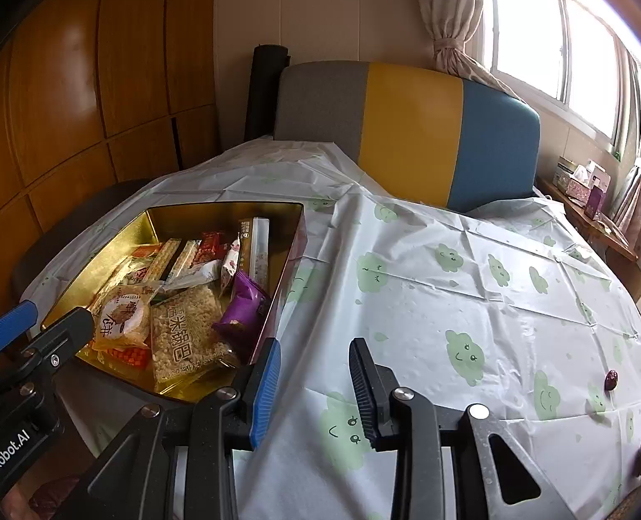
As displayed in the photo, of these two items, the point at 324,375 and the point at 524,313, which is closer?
the point at 324,375

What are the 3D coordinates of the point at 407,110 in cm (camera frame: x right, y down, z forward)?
(32.8, -56.6, 81.2)

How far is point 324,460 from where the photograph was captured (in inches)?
5.62

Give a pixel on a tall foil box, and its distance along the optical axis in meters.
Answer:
(253, 244), 0.301 meters

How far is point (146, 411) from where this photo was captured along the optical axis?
57 millimetres

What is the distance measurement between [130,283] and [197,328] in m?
0.15

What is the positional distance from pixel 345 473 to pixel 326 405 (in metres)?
0.06

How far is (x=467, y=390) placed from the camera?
18.9cm

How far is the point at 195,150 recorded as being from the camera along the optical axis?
1175 millimetres

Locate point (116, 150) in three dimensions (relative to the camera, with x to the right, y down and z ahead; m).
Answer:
(-0.795, -0.452, 0.709)

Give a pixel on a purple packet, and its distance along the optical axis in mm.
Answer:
(245, 306), 203 mm

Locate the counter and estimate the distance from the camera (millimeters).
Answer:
[425,302], 276 millimeters

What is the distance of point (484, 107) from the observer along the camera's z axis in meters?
0.71

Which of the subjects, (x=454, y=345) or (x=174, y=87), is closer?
(x=454, y=345)

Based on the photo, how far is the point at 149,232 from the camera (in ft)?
1.21

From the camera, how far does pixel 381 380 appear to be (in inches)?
3.23

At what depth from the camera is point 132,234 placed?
328mm

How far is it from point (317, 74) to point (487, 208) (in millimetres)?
852

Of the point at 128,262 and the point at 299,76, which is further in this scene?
the point at 299,76

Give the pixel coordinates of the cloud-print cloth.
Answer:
[466, 252]

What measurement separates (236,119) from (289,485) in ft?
5.20
